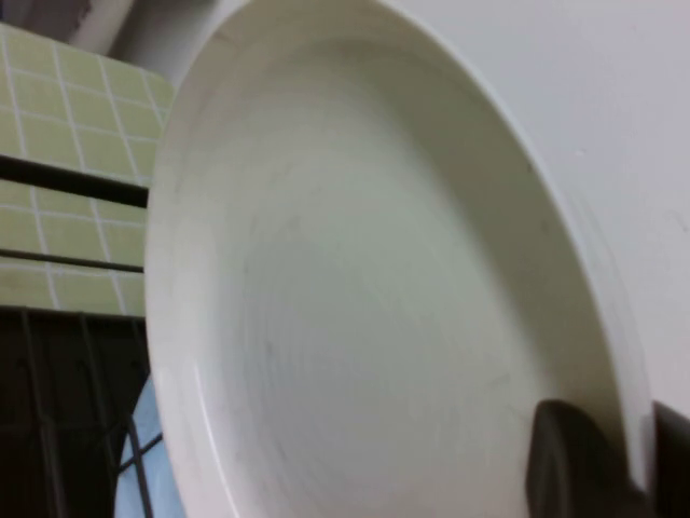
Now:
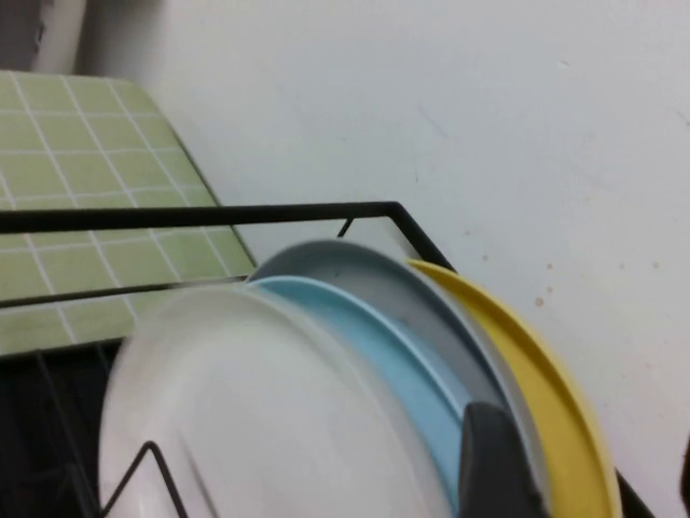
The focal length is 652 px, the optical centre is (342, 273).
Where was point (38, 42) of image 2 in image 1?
[80, 19]
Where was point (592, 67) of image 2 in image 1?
[604, 160]
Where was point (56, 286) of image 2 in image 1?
[50, 249]
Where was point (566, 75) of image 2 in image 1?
[579, 162]
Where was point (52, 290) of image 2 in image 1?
[45, 252]
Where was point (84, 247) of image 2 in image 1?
[85, 221]
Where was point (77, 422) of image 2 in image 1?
[43, 386]
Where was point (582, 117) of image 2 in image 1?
[586, 203]
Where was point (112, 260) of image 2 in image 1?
[110, 239]
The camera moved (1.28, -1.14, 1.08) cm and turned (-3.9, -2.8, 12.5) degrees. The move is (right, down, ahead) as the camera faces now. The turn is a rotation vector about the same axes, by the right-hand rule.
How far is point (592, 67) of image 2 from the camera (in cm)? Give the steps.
Match in image 1: (604, 160)
Lens distortion: small
Corrected for the turn = (604, 160) rotated by (3.9, 2.8, -12.5) degrees = (609, 51)
Parallax in x = 609 - 592 = 17 px
Pixels from centre = 609 - 342 = 267 px
Depth = (focal length * move right - pixels from centre * move ahead) / parallax = (652 * 1.28 - 267 * 1.08) / 17 = (834.56 - 288.36) / 17 = 546.2 / 17 = 32.1 cm
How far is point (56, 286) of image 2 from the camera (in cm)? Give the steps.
Match in image 1: (50, 249)
Lens distortion: small
Corrected for the turn = (50, 249) rotated by (3.9, 2.8, -12.5) degrees = (84, 265)
Parallax in x = 84 - 56 = 28 px
Pixels from centre = 84 - 342 = -258 px
Depth = (focal length * move right - pixels from centre * move ahead) / parallax = (652 * 1.28 - (-258) * 1.08) / 28 = (834.56 - (-278.64)) / 28 = 1113.2 / 28 = 39.8 cm
